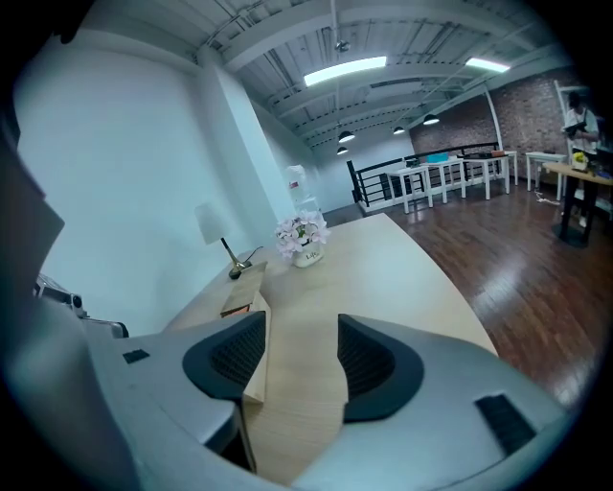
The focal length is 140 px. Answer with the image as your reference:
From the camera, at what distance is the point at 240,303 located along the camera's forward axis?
32.9 cm

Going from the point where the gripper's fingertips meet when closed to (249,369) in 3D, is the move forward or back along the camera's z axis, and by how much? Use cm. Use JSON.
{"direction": "back", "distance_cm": 3.8}

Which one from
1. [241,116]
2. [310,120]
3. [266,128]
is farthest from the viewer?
[310,120]

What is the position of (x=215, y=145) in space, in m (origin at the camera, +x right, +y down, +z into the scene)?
(-0.770, -0.855, 0.991)

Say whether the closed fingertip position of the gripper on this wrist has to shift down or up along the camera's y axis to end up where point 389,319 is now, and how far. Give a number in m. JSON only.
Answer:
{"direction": "down", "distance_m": 0.087}

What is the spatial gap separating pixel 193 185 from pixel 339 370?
1.145 m

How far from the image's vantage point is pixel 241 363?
0.206ft

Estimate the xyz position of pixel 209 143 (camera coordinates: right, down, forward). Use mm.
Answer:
(-790, -839, 933)

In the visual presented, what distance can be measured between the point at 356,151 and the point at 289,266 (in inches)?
216.69

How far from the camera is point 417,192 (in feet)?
8.464

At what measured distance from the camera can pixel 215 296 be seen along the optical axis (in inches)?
22.65

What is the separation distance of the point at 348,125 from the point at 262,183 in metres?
5.021

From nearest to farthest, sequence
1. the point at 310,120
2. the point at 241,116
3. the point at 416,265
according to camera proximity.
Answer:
the point at 416,265 → the point at 241,116 → the point at 310,120

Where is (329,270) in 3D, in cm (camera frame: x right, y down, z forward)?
(7.9, 8.5, 45.0)

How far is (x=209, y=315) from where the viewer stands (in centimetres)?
45.8

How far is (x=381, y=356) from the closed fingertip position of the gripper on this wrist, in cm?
7.0

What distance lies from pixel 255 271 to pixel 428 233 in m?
2.042

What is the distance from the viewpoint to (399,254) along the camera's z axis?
1.218ft

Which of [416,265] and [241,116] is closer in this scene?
[416,265]

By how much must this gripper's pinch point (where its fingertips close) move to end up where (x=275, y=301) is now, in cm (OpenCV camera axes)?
(-7.9, 11.9, 30.4)

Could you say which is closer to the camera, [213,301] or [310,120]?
[213,301]

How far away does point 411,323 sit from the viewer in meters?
0.199

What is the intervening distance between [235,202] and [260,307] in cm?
106.0

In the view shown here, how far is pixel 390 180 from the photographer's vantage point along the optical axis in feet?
8.568

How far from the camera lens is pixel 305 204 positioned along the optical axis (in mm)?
1759

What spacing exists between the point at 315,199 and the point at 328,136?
4239 millimetres
